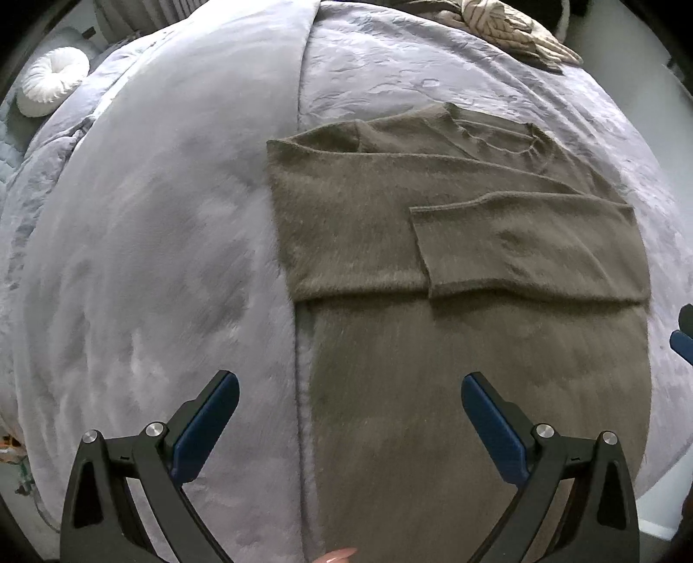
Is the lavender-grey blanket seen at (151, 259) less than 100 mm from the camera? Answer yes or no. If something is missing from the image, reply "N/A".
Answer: no
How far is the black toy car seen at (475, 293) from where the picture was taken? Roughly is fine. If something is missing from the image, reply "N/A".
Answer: N/A
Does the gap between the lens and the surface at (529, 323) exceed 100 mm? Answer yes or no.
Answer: yes
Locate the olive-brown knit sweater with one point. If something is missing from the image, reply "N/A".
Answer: (455, 269)
